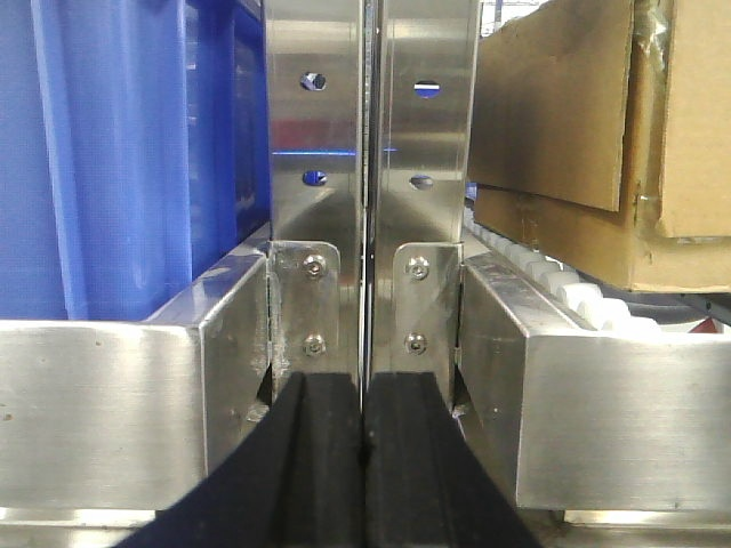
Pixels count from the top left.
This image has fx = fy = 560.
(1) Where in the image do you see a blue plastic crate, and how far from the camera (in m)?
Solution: 127,150, 0.21 m
